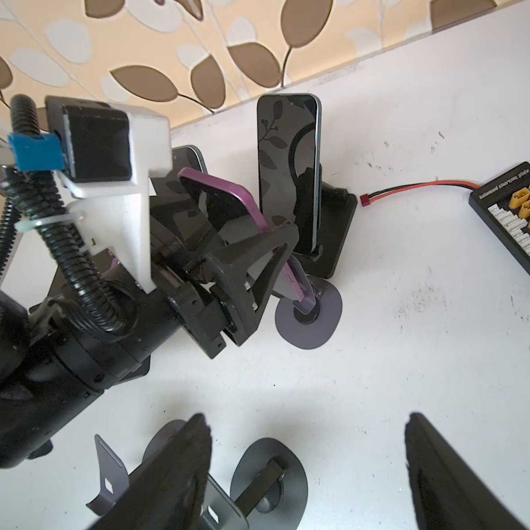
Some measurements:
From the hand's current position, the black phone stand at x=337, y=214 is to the right.
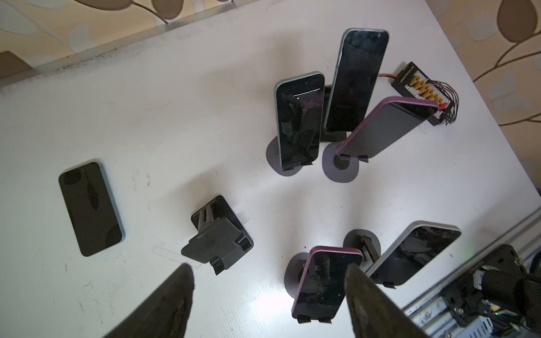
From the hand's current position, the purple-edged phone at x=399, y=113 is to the right.
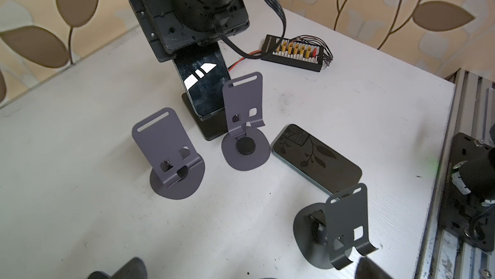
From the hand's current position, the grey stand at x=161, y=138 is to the left.
